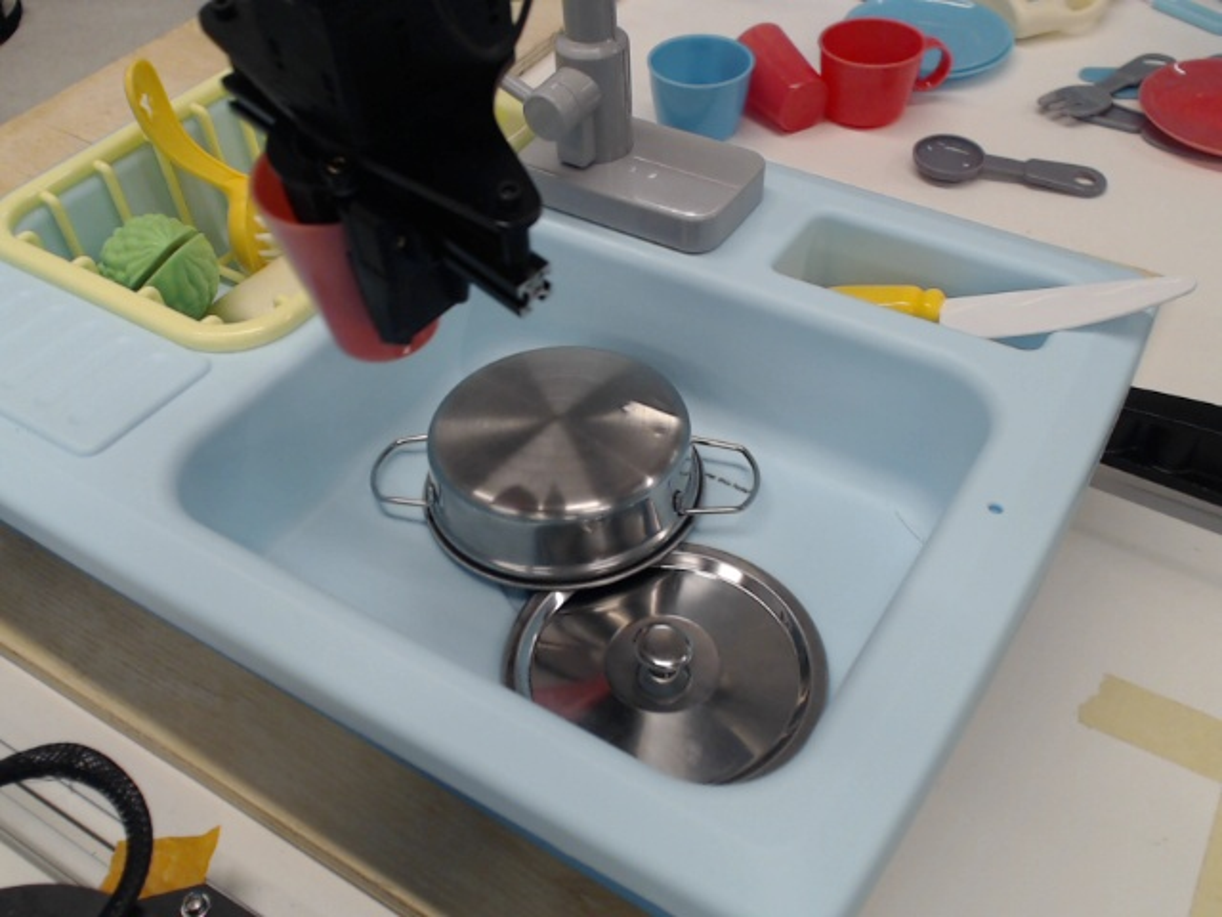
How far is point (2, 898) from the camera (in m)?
0.265
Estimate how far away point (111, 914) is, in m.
0.262
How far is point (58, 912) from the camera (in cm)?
26.2
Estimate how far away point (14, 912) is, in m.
0.262
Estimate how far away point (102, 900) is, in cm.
26.4
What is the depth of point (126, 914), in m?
0.262
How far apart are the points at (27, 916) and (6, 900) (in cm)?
0.7
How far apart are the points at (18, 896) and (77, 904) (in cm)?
1.4
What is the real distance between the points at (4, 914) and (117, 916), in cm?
2.6
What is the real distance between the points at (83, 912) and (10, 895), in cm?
1.8
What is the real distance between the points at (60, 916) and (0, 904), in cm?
1.5
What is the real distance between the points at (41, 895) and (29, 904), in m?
0.003
